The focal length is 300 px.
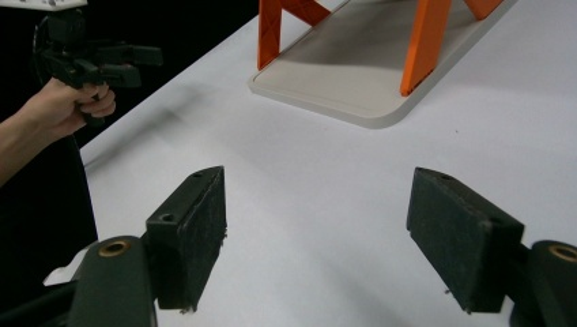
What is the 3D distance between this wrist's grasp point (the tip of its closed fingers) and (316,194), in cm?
10.7

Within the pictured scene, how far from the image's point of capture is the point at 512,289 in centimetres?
6.4

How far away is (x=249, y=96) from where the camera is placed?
394 millimetres

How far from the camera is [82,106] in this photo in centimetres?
42.5

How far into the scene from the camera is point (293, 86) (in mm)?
338

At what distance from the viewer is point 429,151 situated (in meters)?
0.20

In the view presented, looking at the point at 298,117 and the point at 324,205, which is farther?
the point at 298,117

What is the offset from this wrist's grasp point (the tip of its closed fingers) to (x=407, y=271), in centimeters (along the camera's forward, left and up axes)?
(4.0, -5.3, -4.9)

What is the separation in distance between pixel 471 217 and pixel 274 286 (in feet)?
0.45

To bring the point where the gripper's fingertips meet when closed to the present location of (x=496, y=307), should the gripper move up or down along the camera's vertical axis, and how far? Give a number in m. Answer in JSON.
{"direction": "down", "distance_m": 0.027}

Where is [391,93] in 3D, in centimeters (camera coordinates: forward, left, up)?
(24.2, -8.4, 5.7)

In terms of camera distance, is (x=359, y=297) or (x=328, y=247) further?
(x=328, y=247)

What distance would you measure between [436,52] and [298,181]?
0.481 feet

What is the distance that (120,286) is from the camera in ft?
0.17

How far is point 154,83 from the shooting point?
105.4 centimetres

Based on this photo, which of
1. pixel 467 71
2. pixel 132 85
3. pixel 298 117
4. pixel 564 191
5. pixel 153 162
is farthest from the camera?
pixel 153 162

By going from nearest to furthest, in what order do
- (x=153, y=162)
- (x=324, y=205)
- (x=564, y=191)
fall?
1. (x=564, y=191)
2. (x=324, y=205)
3. (x=153, y=162)

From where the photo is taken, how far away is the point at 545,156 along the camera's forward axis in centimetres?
16.1

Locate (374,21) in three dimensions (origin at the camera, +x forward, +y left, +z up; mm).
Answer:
(359, -106, 173)

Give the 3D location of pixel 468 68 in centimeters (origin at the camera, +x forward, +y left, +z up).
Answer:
(23.7, -14.6, 7.6)

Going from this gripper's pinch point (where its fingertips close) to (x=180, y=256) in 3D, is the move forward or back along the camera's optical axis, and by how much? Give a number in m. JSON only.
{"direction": "back", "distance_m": 0.046}

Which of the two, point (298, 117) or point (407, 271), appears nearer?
point (407, 271)

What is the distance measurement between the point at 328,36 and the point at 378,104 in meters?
0.19

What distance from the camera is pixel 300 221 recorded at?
20.7 centimetres

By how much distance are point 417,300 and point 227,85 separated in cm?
40.3

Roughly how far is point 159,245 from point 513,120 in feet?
0.70

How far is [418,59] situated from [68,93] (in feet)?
1.40
